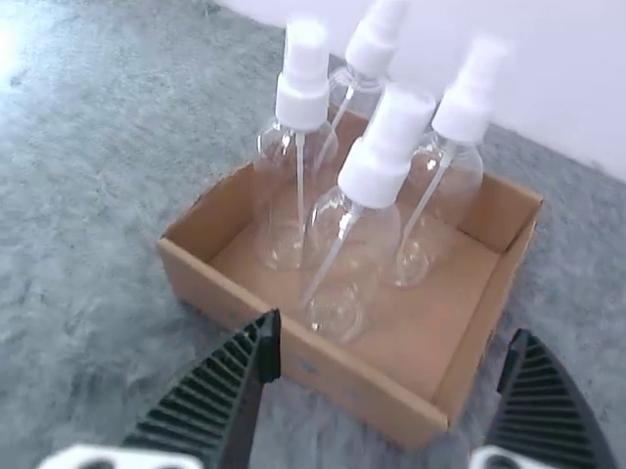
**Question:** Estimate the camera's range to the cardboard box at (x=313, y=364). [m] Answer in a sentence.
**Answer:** Measured from the camera, the cardboard box at (x=313, y=364) is 0.205 metres away.

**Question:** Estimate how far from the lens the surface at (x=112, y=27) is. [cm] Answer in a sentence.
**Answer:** The surface at (x=112, y=27) lies at roughly 41.5 centimetres from the camera.

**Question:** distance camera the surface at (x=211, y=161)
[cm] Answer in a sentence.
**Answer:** In camera coordinates, the surface at (x=211, y=161) has a depth of 32.7 centimetres.

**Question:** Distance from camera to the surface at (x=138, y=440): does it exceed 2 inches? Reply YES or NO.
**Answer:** YES

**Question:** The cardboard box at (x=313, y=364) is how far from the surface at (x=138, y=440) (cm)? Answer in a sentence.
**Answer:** The estimated distance from the cardboard box at (x=313, y=364) to the surface at (x=138, y=440) is 13.0 centimetres.

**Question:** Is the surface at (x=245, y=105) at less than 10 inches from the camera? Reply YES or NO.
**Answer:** NO

